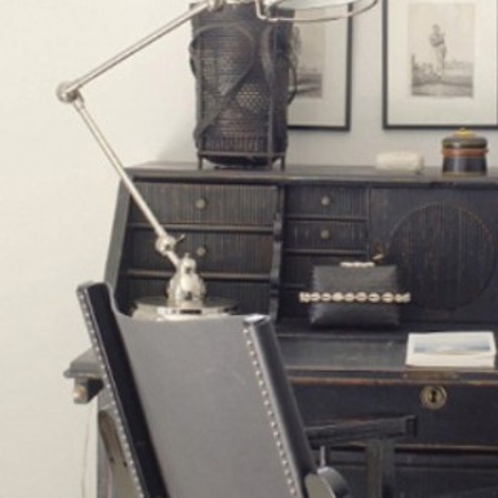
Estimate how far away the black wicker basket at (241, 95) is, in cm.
384.6
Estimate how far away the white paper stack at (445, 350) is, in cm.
331.4
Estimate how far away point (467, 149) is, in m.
3.812
